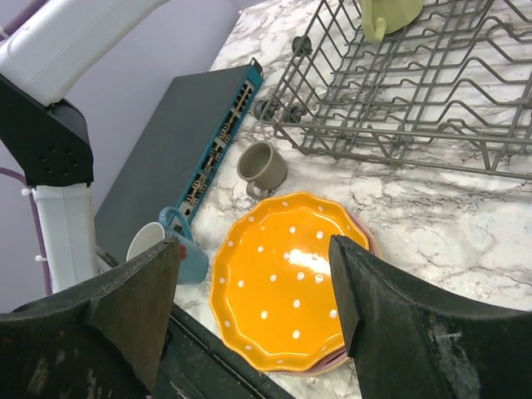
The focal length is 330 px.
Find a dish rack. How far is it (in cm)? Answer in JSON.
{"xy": [436, 96], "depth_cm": 40.9}
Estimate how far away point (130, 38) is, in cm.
73.6
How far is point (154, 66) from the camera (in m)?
0.79
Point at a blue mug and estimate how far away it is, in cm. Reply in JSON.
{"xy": [194, 262], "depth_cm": 49.1}
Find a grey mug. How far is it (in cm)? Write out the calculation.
Pixel: (264, 170)
Edges: (250, 144), (273, 192)
Apparent size = √((273 - 250)² + (192 - 144)²) = 53 px
Real size ≈ 8.1 cm
Distance from the camera = focal length × real size / apparent size = 330 × 8.1 / 53 = 50.4 cm
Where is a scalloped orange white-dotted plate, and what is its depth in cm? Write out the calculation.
Pixel: (272, 294)
Edges: (261, 369), (307, 192)
Apparent size = √((307 - 261)² + (369 - 192)²) = 183 px
Real size ≈ 19.6 cm
Distance from the camera = focal length × real size / apparent size = 330 × 19.6 / 183 = 35.3 cm
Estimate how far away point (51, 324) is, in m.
0.06
